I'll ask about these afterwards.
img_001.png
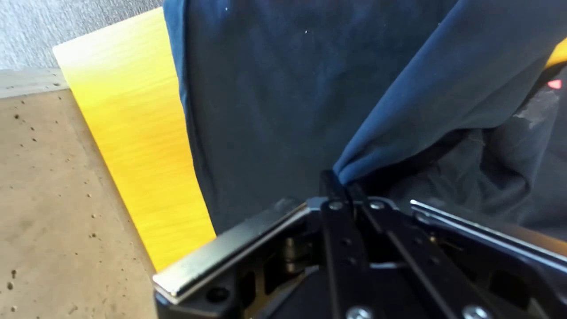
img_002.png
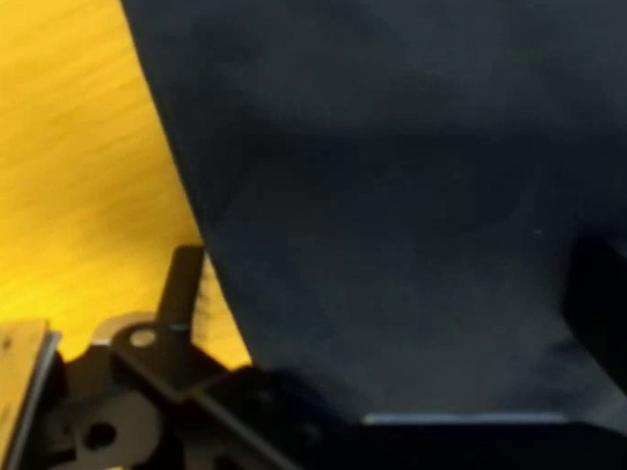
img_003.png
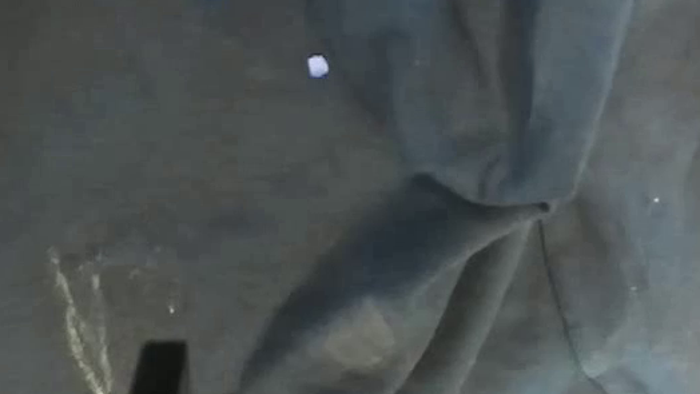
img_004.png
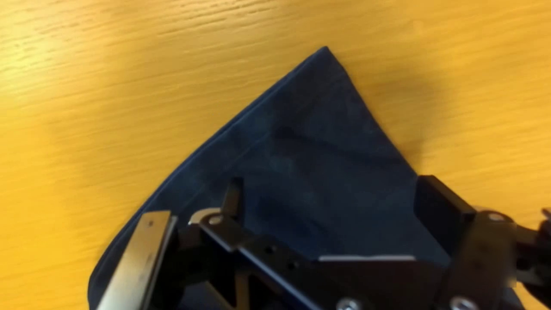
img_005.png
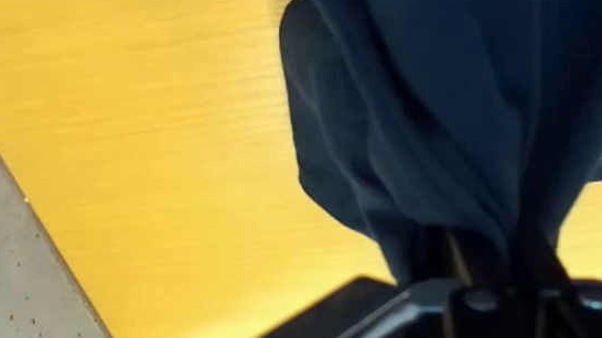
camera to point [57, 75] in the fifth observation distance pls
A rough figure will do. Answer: 443 millimeters
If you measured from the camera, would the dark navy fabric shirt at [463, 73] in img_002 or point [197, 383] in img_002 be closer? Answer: Point [197, 383] in img_002
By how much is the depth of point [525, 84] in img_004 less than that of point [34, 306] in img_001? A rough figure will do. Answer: 29 millimeters
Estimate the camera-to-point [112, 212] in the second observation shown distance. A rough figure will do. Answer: 152 millimeters
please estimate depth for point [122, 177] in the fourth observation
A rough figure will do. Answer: 186 millimeters
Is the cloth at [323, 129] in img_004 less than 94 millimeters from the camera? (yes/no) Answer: No
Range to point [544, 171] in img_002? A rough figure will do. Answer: 151 millimeters
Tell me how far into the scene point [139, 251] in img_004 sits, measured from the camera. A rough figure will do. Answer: 96 millimeters
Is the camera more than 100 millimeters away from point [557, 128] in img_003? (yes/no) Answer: Yes
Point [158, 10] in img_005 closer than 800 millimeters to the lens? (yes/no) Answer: Yes
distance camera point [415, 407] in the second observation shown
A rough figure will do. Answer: 177 millimeters
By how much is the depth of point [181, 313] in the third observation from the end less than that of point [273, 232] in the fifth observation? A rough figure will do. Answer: 212 millimeters
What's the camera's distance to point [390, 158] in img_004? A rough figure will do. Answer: 179 millimeters
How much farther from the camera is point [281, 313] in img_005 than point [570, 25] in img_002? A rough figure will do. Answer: 393 millimeters
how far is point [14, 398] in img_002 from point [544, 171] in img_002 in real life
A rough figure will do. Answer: 116 millimeters
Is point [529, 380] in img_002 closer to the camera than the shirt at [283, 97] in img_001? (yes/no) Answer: Yes
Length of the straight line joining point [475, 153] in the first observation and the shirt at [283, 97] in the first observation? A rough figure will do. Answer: 138 millimeters
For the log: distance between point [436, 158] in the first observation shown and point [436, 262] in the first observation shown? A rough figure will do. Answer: 149 millimeters
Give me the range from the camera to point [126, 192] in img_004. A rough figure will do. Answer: 187 millimeters
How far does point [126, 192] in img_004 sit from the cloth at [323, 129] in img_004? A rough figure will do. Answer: 121 millimeters
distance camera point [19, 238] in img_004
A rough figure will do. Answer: 193 millimeters
